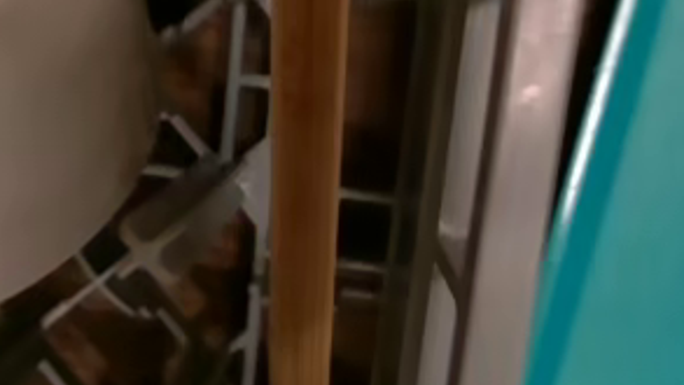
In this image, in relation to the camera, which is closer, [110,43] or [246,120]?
[110,43]

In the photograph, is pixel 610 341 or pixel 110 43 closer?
pixel 110 43

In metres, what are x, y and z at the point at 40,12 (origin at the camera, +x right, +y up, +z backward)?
(-0.046, 0.027, -0.112)

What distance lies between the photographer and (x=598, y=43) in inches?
7.91

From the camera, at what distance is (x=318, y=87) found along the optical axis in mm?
78

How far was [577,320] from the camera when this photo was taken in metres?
0.22

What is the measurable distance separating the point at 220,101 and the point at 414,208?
0.194 ft

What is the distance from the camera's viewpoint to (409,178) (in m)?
0.20

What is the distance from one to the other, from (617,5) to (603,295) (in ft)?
0.26

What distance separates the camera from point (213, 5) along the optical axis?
0.20 meters

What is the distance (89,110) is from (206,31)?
76 millimetres

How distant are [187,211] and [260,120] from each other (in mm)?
31

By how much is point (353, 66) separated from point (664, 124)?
0.09 m

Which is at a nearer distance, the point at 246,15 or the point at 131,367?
the point at 246,15

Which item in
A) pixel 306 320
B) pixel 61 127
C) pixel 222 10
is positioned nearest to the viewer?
pixel 306 320

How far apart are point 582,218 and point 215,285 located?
105 mm

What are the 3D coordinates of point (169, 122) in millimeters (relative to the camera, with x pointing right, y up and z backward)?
(-46, 19, -200)

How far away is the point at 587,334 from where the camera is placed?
0.22 meters

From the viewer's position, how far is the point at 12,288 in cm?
12.8

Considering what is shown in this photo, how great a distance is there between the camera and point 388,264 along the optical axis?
210 mm

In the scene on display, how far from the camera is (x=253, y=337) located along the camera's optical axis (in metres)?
0.22

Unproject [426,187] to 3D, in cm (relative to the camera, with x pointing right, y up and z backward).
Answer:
(2.2, 0.1, -20.1)

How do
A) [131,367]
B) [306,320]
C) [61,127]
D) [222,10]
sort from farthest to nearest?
[131,367] > [222,10] > [61,127] > [306,320]
